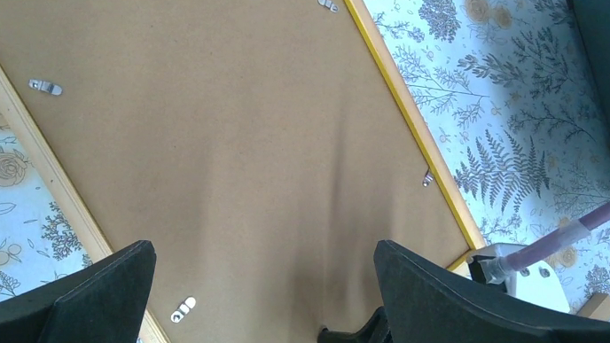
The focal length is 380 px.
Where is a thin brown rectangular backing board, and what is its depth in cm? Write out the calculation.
Position in the image: (230, 138)
Endpoints: (94, 215), (367, 48)
Apparent size = sqrt((367 - 94)^2 + (215 - 48)^2) = 320 px
Physical size ≈ 31.1 cm
Distance from the camera = focal length * physical size / apparent size = 380 * 31.1 / 320 = 36.9 cm
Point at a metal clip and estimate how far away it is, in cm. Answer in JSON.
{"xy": [39, 85], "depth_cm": 29.8}
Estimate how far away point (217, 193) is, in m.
0.34
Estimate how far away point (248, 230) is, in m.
0.34
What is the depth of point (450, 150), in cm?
42.6
